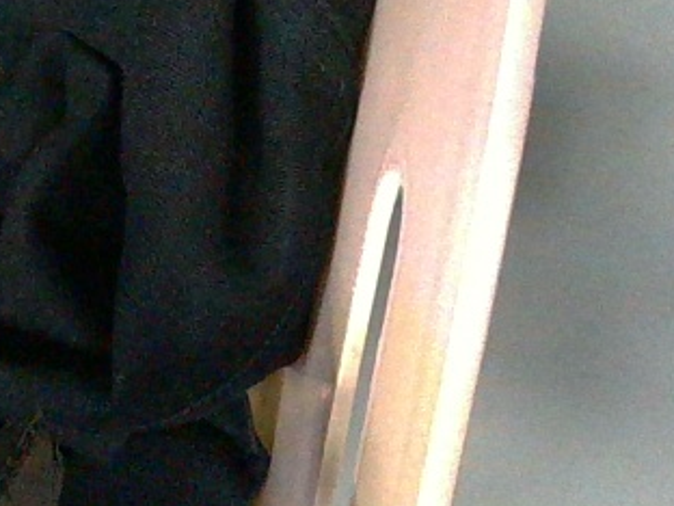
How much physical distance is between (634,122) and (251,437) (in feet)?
0.518

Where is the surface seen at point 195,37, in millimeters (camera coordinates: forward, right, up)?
(147, -24, 37)

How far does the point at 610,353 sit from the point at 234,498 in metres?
0.140

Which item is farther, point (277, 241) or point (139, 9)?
point (139, 9)

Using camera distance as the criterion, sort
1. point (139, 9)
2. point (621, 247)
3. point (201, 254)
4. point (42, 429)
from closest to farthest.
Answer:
1. point (42, 429)
2. point (201, 254)
3. point (139, 9)
4. point (621, 247)

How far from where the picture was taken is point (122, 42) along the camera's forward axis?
196 millimetres

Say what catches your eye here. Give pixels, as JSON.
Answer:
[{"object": "slot handle", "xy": [357, 351]}]

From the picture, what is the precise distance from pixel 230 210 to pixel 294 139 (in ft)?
0.054

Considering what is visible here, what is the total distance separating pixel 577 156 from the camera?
27.7 cm

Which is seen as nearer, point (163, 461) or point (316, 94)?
point (316, 94)

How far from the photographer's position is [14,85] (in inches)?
8.21

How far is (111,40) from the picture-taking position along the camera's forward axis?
7.76 inches

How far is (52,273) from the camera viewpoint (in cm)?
17.7

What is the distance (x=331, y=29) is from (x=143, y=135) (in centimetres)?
3.8

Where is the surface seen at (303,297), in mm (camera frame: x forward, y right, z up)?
(151, -6, -8)

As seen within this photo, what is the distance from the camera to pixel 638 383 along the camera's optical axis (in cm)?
29.3

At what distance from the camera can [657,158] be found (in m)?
0.279

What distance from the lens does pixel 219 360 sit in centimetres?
14.8
